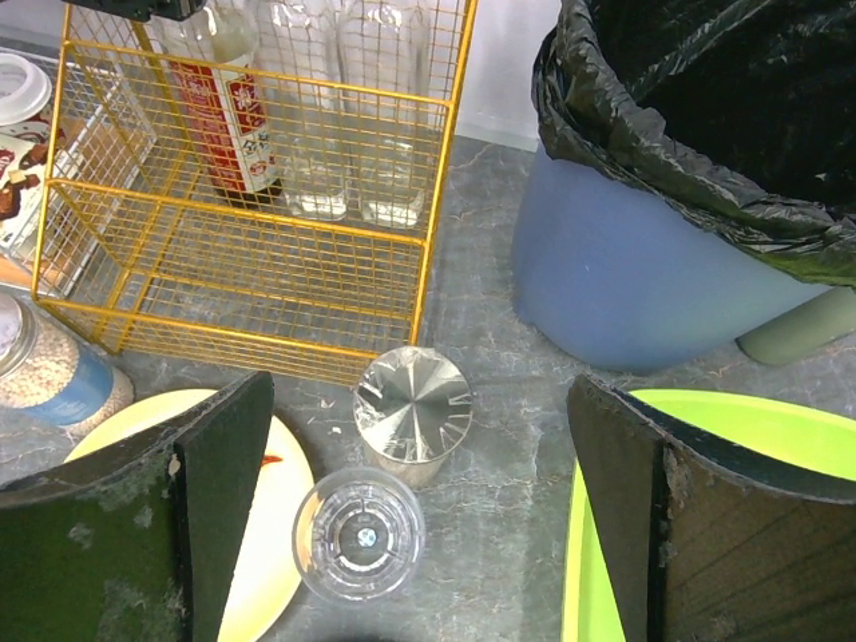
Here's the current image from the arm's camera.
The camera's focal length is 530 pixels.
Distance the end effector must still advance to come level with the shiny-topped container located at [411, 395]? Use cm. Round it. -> 8 centimetres
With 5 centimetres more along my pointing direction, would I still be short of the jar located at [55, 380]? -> Yes
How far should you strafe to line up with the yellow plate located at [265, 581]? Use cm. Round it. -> 12 centimetres left
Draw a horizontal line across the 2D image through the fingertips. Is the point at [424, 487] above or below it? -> Below
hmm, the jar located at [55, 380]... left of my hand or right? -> Left
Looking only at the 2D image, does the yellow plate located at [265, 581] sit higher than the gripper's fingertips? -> No
